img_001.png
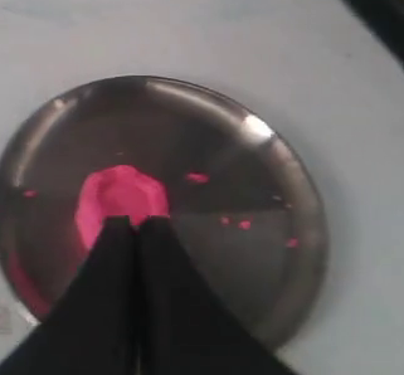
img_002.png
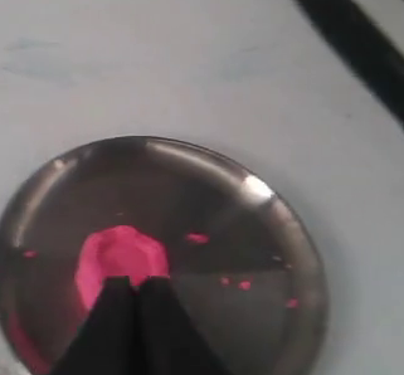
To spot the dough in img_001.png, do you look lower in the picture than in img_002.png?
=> no
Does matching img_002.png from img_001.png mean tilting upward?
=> yes
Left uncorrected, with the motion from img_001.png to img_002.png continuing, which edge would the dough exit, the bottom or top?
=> bottom
